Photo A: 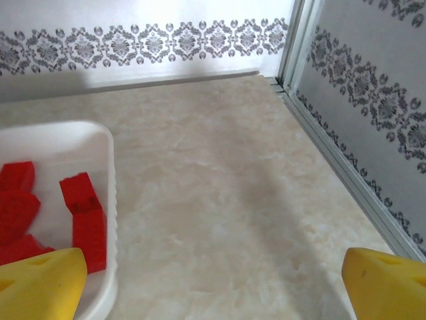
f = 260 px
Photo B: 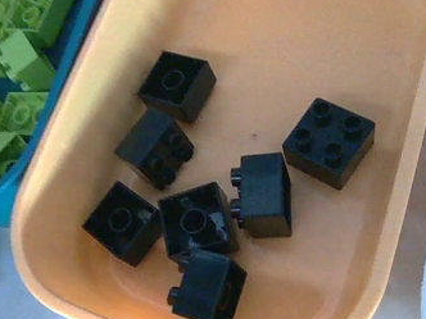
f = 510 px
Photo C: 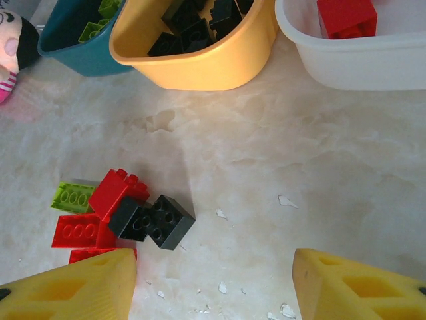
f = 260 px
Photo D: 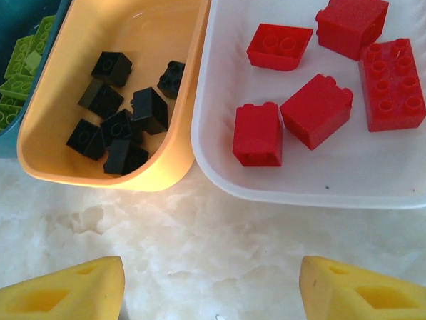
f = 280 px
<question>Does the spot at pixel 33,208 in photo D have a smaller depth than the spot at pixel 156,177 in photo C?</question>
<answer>No</answer>
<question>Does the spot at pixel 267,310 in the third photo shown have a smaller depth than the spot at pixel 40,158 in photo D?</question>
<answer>Yes</answer>
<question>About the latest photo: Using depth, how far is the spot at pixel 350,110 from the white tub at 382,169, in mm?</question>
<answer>47 millimetres</answer>
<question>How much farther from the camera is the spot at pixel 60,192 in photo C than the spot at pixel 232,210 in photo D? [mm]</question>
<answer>75 millimetres</answer>
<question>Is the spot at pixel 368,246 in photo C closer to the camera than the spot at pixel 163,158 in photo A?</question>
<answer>Yes</answer>
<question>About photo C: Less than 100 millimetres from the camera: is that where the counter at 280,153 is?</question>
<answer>No</answer>
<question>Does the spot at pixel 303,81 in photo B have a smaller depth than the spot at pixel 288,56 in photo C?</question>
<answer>No</answer>
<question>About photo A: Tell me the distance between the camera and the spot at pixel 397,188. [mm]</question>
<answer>364 millimetres</answer>
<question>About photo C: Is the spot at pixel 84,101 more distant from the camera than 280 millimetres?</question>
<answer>Yes</answer>
